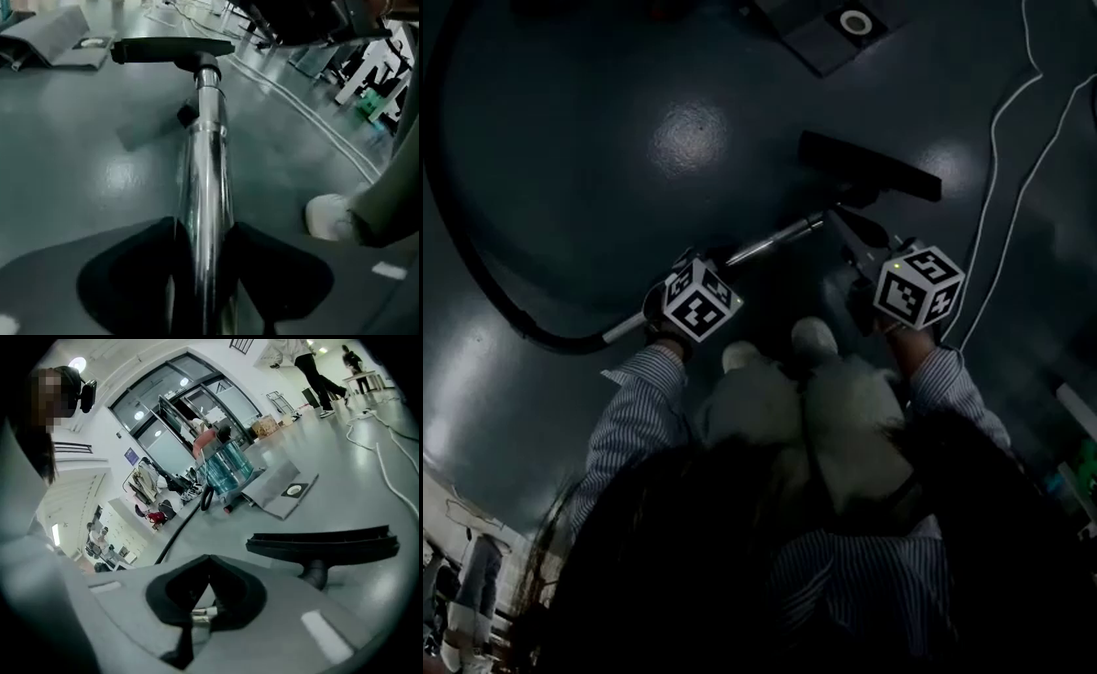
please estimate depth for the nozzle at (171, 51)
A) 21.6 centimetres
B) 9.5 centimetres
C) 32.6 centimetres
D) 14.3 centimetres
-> A
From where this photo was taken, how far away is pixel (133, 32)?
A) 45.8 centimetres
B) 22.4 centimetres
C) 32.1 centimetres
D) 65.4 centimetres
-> A
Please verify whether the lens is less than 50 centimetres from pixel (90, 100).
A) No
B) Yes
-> B
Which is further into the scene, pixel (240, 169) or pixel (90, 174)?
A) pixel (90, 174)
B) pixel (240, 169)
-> B
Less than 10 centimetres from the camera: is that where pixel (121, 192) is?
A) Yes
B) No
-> B
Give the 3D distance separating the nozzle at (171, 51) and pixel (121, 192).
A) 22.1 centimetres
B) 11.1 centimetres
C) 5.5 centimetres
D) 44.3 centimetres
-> A
